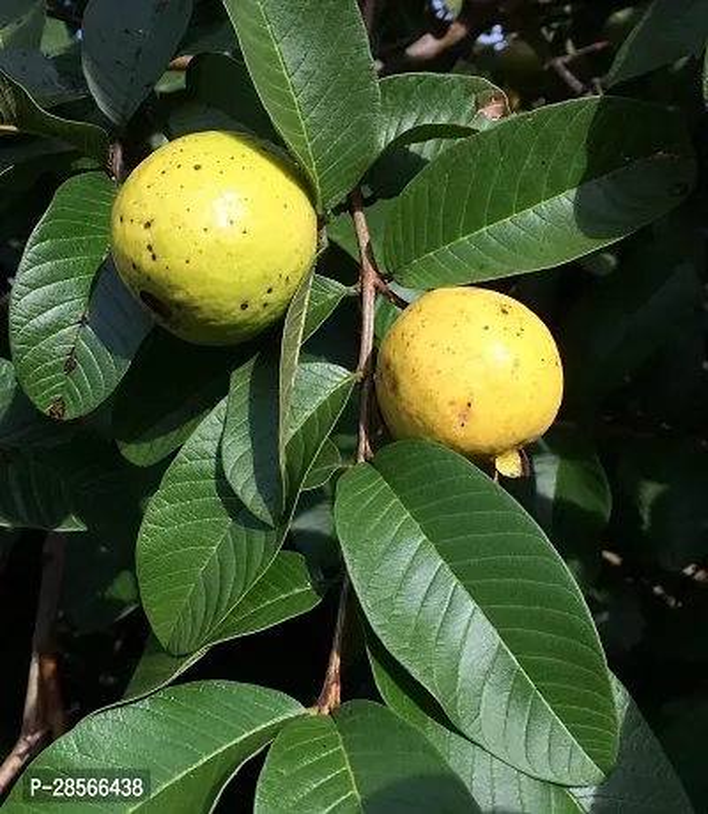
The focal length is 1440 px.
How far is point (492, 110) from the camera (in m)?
0.490
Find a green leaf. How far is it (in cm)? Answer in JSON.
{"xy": [480, 611], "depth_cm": 40.4}
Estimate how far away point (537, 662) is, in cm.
40.1
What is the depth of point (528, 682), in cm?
40.2
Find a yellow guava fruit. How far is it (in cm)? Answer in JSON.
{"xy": [215, 236], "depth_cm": 40.0}
